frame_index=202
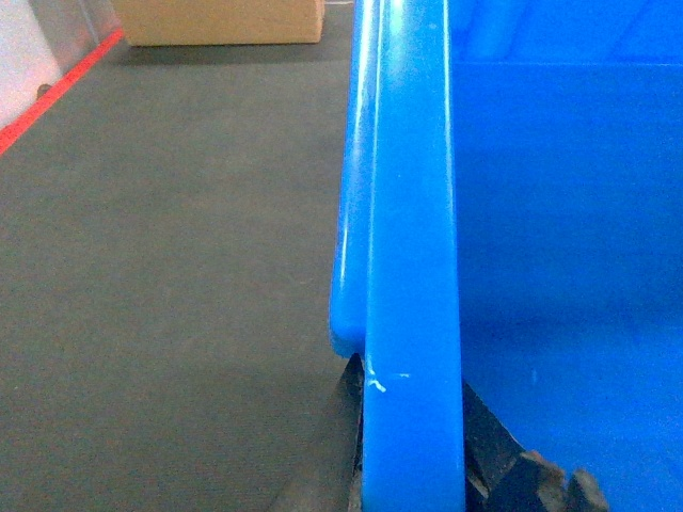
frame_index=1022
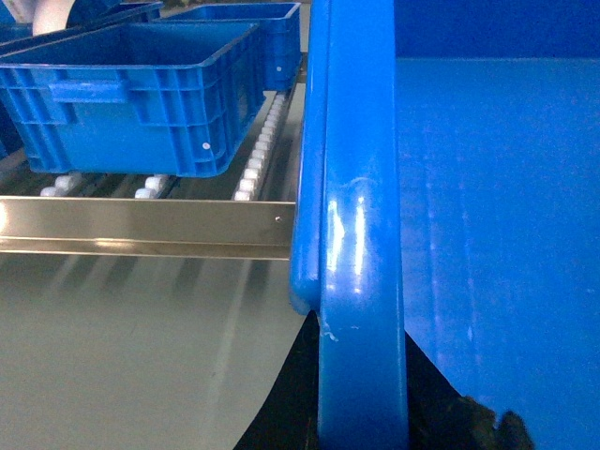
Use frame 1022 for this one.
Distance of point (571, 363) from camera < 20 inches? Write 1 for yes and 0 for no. 1
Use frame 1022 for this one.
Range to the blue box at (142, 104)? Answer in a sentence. Along the camera's viewing axis, the blue box at (142, 104) is 20.7 inches out.
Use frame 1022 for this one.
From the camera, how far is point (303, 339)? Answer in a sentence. The photo places point (303, 339) at a depth of 3.1 inches.
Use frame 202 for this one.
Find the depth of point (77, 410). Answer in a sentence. From where the picture was taken, point (77, 410) is about 14.4 inches away.
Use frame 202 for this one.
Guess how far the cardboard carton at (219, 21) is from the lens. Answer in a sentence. The cardboard carton at (219, 21) has a depth from the camera of 37.7 inches.
